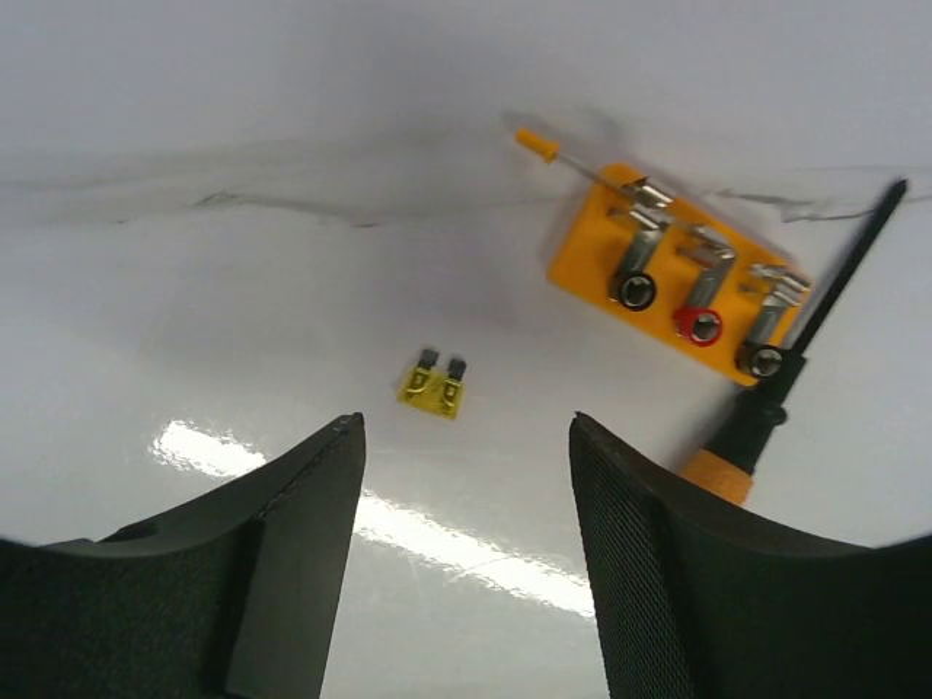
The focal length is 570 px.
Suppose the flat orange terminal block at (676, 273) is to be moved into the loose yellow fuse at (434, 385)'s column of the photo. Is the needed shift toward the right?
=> no
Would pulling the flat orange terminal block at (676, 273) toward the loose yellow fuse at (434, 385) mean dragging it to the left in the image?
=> yes
